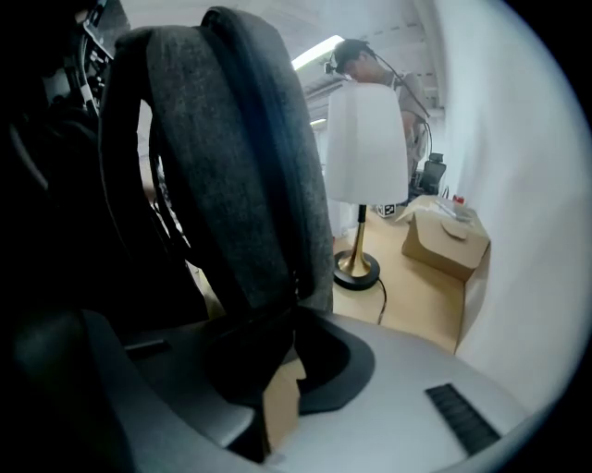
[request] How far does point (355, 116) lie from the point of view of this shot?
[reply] Looks like 148 mm.
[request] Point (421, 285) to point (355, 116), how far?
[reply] 391 mm
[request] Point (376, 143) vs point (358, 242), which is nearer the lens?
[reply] It looks like point (376, 143) is nearer.
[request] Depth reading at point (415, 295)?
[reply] Approximately 256 mm.
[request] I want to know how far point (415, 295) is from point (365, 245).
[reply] Straight line: 214 mm.
